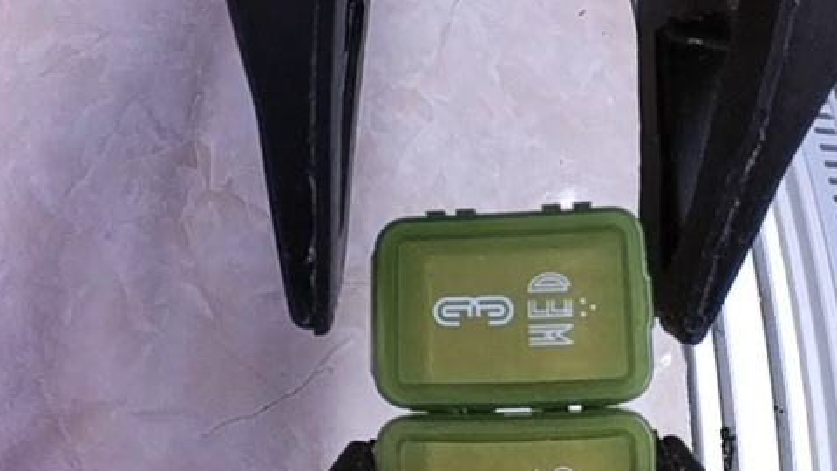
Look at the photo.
Width across the green pill organiser at x=497, y=309, please. Measure in millimetres. Return JSON. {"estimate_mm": 27}
From where this photo was taken, how far away is the green pill organiser at x=497, y=309? Measure in millimetres. Return JSON. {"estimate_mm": 84}
How long does the green pill organiser at x=497, y=309 measure from end to end? Measure in millimetres. Return JSON. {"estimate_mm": 39}
